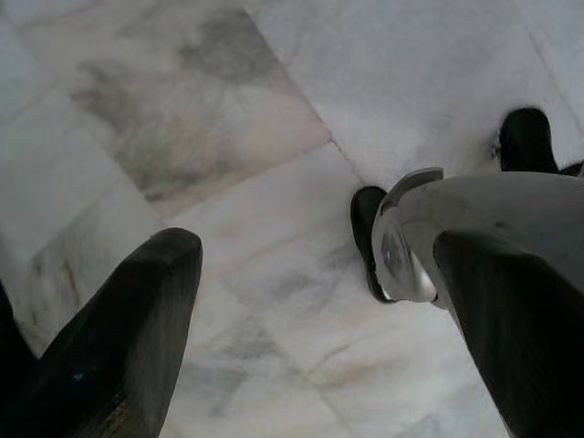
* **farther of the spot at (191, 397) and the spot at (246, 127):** the spot at (191, 397)
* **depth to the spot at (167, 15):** 0.580 m
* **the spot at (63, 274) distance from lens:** 0.680 m
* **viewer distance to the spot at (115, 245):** 0.659 m
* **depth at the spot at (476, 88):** 0.570 m
